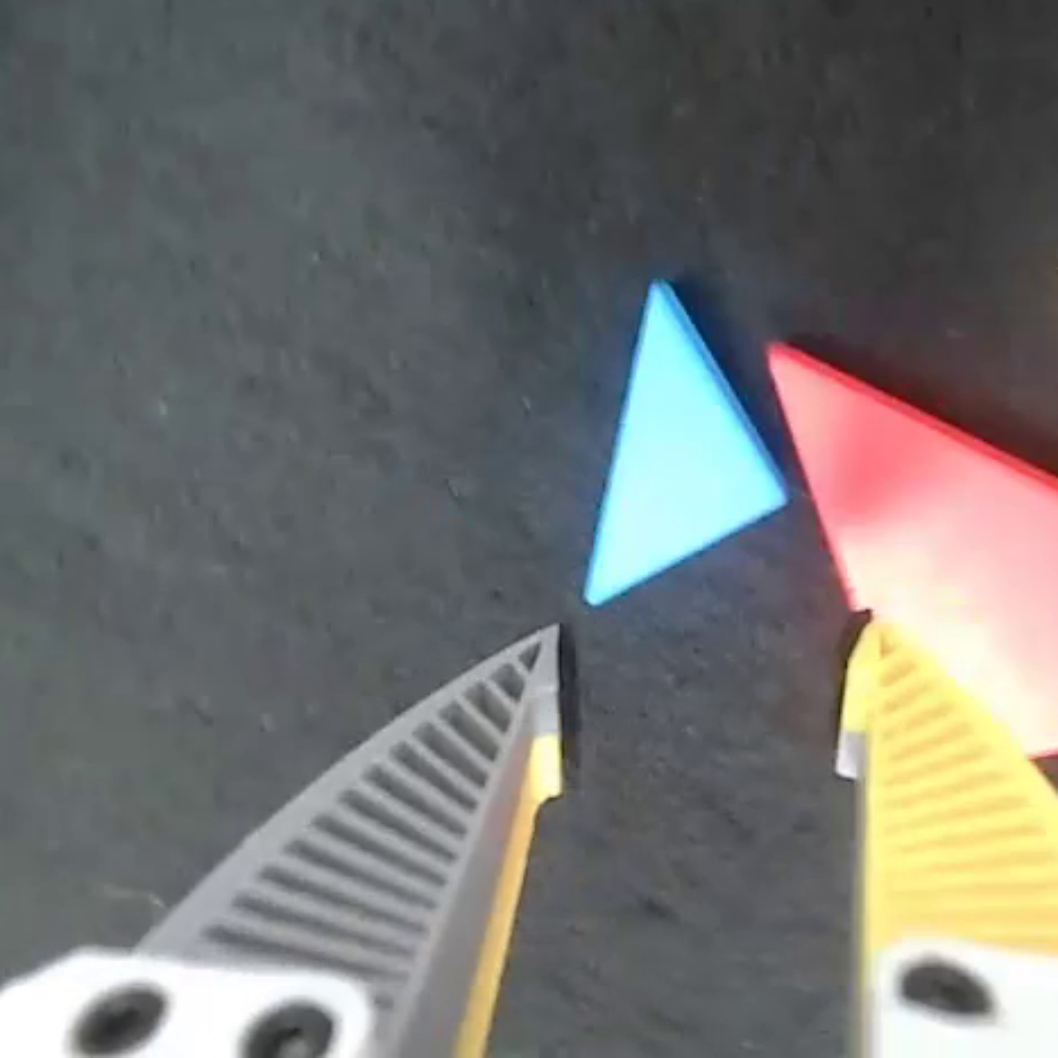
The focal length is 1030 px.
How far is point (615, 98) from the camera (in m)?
0.141
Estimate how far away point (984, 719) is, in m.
0.111
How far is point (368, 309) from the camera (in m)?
0.158
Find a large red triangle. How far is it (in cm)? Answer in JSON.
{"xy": [1036, 585], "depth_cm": 14.2}
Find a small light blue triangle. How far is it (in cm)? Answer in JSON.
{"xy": [683, 447], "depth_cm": 14.8}
